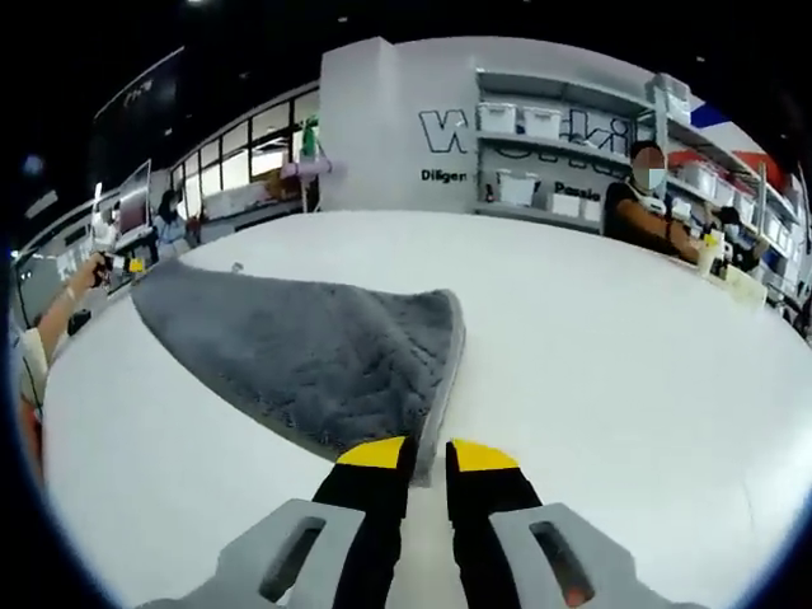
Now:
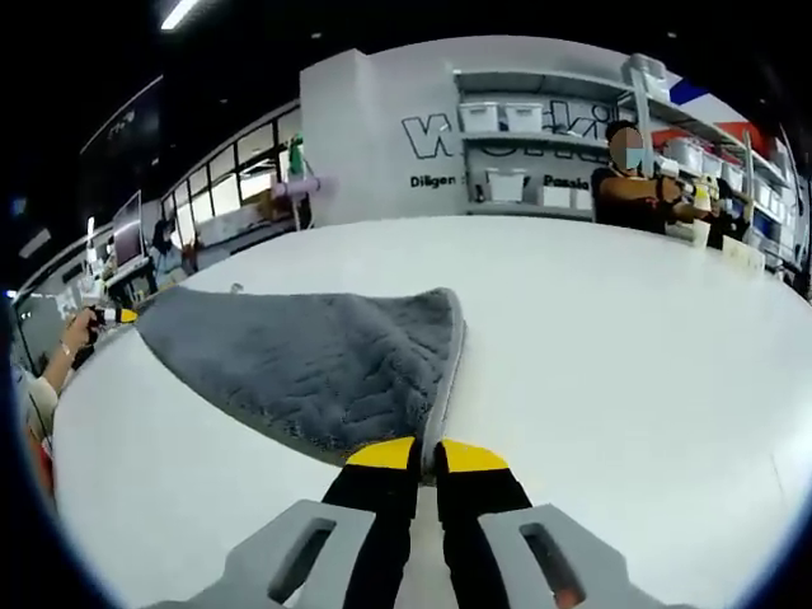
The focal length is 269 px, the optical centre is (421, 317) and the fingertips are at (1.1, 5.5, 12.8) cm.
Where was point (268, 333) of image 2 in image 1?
[267, 318]
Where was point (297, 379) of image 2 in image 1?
[295, 370]
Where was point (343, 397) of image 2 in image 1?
[340, 392]
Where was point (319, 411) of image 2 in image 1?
[315, 404]
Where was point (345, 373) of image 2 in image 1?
[342, 368]
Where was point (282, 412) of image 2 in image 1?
[278, 402]
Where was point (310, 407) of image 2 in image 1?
[306, 399]
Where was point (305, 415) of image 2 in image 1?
[299, 407]
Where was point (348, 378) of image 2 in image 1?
[346, 373]
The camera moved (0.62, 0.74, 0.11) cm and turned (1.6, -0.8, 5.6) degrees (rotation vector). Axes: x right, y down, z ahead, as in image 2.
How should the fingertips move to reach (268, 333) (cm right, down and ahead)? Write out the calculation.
Match in image 1: (267, 318)
Lens distortion: too large to triangulate
Depth ≈ 21.6 cm
Right of the camera ≈ -13.9 cm
Down from the camera ≈ 1.5 cm
From the fingertips = (right, down, depth) - fingertips = (-13.9, 1.5, 21.6) - (1.1, 5.5, 12.8) = (-15.0, -4.0, 8.8) cm
Between the fingers? no
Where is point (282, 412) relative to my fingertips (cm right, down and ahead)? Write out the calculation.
Match in image 1: (278, 402)
Lens distortion: too large to triangulate
Depth ≈ 14.4 cm
Right of the camera ≈ -8.7 cm
Down from the camera ≈ 5.9 cm
From the fingertips = (right, down, depth) - fingertips = (-8.7, 5.9, 14.4) - (1.1, 5.5, 12.8) = (-9.8, 0.4, 1.6) cm
Between the fingers? no
